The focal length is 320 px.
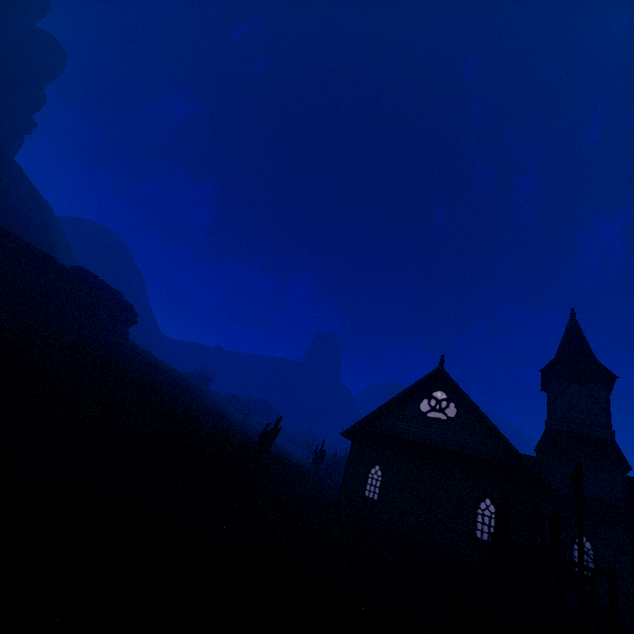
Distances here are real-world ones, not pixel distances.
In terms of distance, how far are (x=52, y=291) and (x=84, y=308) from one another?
117 inches

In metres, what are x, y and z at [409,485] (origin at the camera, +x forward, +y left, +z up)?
(17.88, -5.22, -9.52)

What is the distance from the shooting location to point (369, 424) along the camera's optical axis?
824 inches

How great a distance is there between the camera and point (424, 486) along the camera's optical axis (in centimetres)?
1748

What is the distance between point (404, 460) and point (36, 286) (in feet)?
103

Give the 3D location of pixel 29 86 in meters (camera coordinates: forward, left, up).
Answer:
(53.97, 48.99, 39.21)

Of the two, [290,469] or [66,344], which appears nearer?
[66,344]

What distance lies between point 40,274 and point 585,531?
44654 millimetres

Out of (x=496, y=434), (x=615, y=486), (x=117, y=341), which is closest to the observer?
(x=496, y=434)

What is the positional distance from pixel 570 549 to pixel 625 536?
9.04ft

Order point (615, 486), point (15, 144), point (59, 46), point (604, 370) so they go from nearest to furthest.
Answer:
point (615, 486) < point (604, 370) < point (15, 144) < point (59, 46)

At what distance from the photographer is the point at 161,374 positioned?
122ft

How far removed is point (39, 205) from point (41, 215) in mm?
2217

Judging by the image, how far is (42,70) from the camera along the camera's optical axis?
55.4 meters

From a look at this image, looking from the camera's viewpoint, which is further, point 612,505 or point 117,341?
point 117,341

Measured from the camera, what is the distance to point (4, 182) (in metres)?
45.7

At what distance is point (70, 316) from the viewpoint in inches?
1083

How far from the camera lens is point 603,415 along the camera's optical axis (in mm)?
20156

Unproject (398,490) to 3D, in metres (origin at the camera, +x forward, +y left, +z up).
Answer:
(18.03, -4.65, -9.89)

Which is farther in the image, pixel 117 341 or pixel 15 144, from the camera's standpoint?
pixel 15 144

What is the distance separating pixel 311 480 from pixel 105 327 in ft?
87.0

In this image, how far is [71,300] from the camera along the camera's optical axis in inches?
1214

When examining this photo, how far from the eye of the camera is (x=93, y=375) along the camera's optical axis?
57.1 feet
